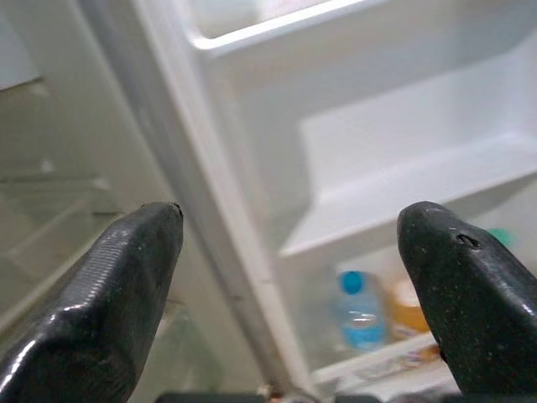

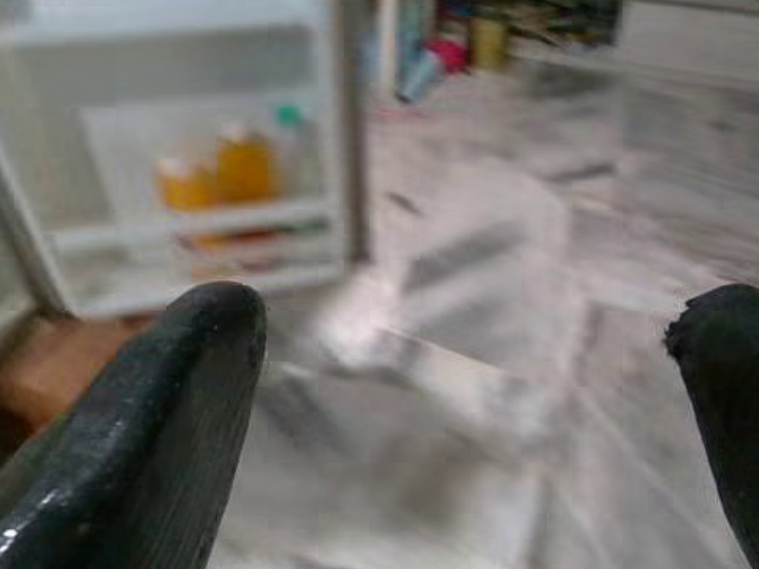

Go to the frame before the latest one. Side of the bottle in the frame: right.
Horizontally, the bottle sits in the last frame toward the left.
